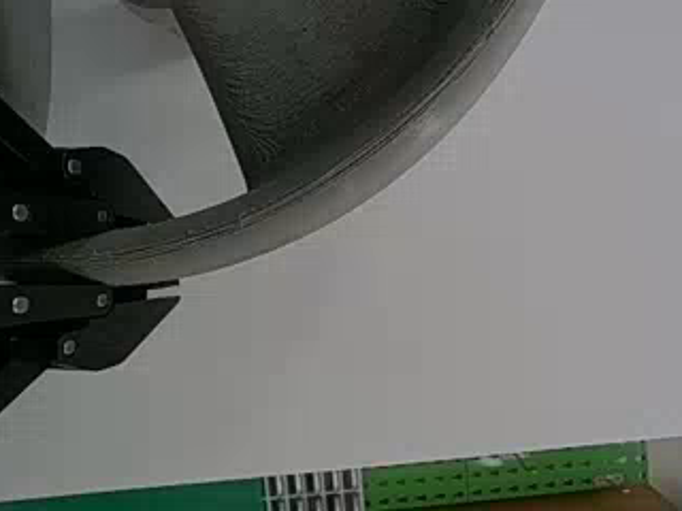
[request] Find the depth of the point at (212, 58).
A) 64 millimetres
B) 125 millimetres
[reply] B)
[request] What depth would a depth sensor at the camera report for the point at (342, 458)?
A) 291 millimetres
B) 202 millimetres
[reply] A)
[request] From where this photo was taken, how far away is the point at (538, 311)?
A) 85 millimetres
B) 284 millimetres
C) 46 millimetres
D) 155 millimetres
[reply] B)
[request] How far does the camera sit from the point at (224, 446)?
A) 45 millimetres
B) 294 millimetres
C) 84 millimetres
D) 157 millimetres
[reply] B)
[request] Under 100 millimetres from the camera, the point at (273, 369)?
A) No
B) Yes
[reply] A)
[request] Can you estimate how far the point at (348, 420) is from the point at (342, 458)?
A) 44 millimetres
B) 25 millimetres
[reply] B)
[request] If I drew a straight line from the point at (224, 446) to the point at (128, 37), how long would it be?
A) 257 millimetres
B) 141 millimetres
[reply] A)
